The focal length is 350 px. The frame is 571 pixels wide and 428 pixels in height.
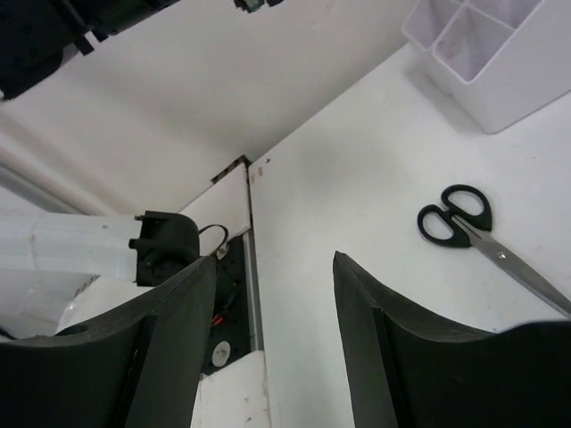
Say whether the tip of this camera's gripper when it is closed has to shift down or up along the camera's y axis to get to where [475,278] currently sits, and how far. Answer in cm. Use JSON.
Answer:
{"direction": "down", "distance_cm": 3.2}

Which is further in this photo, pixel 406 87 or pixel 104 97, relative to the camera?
pixel 104 97

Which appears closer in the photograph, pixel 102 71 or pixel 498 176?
pixel 498 176

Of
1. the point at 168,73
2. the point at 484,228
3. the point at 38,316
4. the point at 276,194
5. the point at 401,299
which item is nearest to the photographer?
the point at 401,299

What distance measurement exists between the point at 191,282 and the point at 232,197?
53.4 centimetres

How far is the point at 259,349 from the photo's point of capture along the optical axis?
1.285 ft

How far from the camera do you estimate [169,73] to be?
1.935 feet

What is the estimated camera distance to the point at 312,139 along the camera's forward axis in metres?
0.58

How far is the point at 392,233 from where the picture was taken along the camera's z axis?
36.7 cm

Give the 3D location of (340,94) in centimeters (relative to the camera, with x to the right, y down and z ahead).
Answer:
(9.7, -22.4, 64.3)

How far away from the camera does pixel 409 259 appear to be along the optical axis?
0.34 meters

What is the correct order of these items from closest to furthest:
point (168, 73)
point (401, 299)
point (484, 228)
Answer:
point (401, 299) < point (484, 228) < point (168, 73)

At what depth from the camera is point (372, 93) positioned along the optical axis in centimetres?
54.4

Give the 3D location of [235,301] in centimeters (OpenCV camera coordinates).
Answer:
(-6.6, 11.0, 45.3)

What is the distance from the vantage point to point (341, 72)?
0.62m

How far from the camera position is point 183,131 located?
658 mm

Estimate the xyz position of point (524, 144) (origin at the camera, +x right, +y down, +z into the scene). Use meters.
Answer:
(0.222, -0.067, 0.326)

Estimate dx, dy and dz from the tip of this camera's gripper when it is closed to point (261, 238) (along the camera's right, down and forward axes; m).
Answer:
(-0.031, 0.013, 0.362)

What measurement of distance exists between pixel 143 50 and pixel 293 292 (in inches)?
17.93

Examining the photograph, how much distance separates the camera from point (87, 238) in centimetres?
34.9

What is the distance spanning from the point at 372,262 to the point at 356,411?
0.27m

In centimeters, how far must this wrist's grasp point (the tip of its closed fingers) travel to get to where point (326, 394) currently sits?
21.8

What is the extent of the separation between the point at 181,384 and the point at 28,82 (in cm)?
26.9

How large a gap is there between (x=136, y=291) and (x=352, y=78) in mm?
562

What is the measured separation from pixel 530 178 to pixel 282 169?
1.180ft

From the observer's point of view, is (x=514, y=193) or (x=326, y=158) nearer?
(x=514, y=193)

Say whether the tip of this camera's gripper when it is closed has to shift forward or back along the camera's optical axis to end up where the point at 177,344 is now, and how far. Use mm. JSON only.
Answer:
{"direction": "back", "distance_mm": 53}
